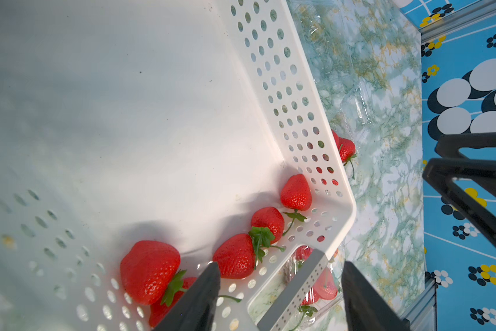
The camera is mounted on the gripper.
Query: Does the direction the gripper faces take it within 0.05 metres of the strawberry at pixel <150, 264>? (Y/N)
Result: N
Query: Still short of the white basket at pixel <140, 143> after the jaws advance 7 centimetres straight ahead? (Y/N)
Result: Y
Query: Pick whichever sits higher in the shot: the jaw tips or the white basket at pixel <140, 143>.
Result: the white basket at pixel <140, 143>
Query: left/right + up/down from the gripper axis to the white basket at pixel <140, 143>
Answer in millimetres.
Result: left: 119 millimetres, up: 24 millimetres
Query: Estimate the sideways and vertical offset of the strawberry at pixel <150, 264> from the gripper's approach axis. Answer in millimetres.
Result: left: 100 millimetres, down: 50 millimetres
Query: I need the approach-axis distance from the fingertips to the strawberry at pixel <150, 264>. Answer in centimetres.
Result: 4.1 centimetres
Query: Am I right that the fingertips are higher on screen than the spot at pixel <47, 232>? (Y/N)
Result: N
